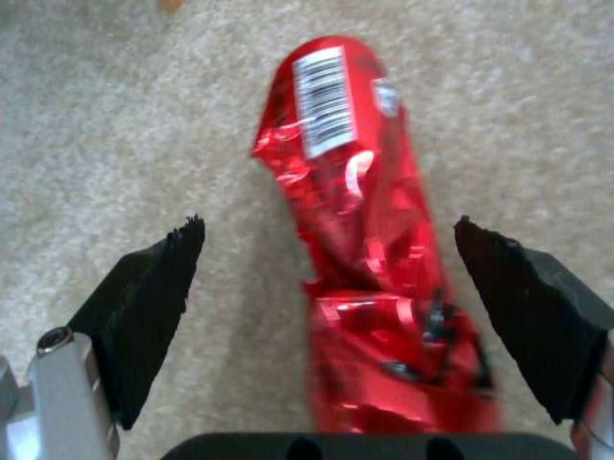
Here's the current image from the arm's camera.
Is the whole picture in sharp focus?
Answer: No, the picture is somewhat blurry, especially towards the bottom.
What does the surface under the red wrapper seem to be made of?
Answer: Carpet
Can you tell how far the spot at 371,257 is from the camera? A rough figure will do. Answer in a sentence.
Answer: I'd estimate 11 centimeters.
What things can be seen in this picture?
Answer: A shiny red wrapper with a barcode, a beige carpet-like surface, and the black and grey parts of a gripper.
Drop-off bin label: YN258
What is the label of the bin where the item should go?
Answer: YN258
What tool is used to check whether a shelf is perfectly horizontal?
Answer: A spirit level
